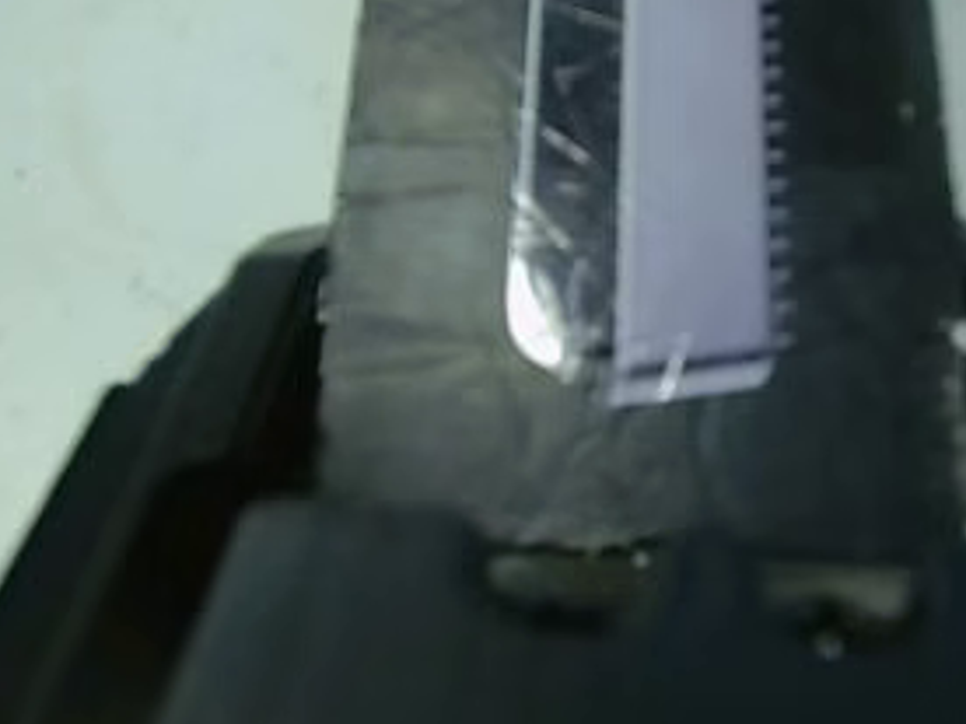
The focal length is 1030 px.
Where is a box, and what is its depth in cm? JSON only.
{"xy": [642, 264], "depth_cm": 9.0}
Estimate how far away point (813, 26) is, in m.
0.098
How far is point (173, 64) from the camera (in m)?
0.143
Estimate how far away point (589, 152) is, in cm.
9.4
